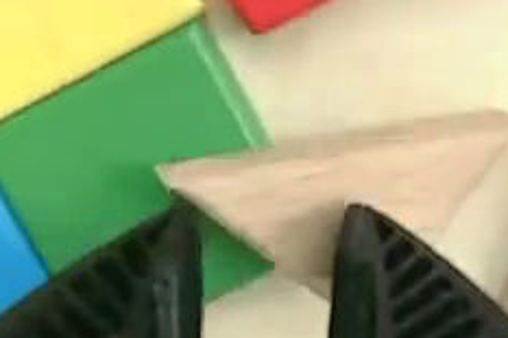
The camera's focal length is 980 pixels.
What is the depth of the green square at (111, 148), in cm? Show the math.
Physical size: about 3.5 cm
Endpoints: (12, 206), (233, 79)
Apparent size = sqrt((233 - 12)^2 + (206 - 79)^2) = 255 px
Distance from the camera = focal length * physical size / apparent size = 980 * 3.5 / 255 = 13.5 cm
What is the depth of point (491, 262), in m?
0.137
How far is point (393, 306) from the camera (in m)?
0.103
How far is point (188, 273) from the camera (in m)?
0.114
